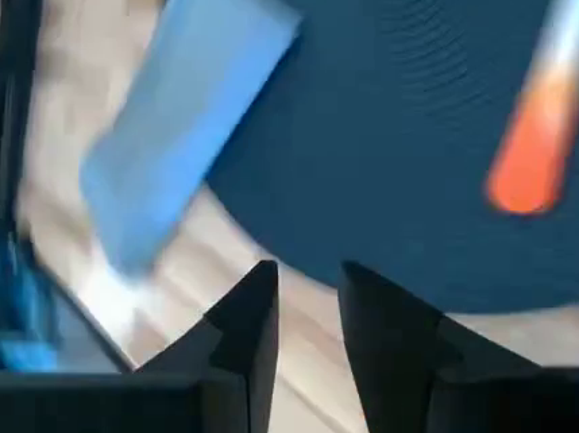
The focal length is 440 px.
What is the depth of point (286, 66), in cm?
25.7
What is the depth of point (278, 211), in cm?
26.0
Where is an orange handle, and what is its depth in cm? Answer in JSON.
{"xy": [525, 173], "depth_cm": 16.9}
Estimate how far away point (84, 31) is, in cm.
43.5
